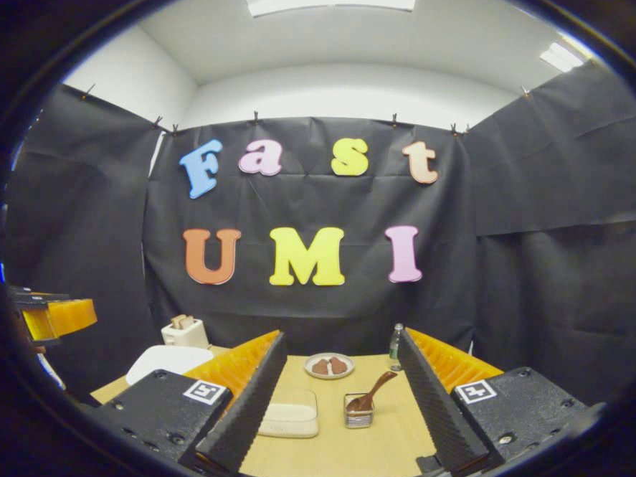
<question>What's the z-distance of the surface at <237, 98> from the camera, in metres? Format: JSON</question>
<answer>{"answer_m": 1.336}</answer>
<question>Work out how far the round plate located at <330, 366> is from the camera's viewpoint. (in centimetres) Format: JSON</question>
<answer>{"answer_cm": 80.9}</answer>
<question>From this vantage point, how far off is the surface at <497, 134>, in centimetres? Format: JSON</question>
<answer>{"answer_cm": 87.9}</answer>
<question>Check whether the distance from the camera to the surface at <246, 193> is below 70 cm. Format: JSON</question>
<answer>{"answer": false}</answer>
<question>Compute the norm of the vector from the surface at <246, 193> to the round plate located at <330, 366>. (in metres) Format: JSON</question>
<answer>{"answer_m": 1.013}</answer>
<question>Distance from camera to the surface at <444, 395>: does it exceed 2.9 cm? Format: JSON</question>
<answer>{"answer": true}</answer>
